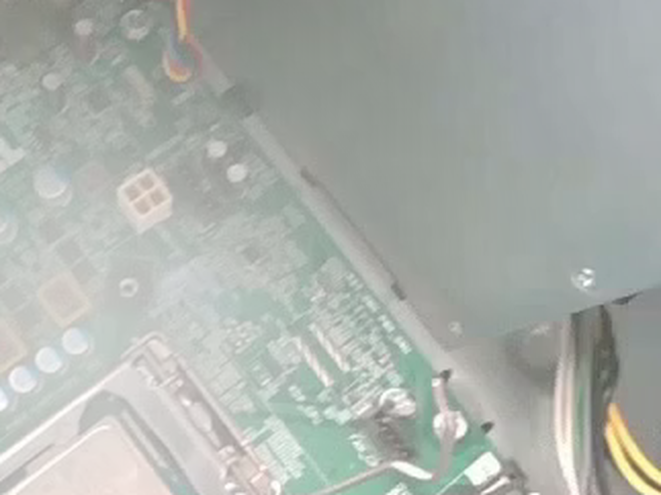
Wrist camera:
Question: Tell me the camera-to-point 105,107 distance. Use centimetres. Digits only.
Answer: 20.7

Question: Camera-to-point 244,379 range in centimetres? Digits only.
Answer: 19.6

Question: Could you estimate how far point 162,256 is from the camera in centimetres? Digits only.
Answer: 20.0

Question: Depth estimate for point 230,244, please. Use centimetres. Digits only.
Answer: 20.5

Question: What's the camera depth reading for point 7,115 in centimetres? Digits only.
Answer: 20.3

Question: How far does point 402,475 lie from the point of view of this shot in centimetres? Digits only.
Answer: 19.8

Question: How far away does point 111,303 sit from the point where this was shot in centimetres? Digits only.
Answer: 19.4

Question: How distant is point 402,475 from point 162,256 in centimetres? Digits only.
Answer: 8.0

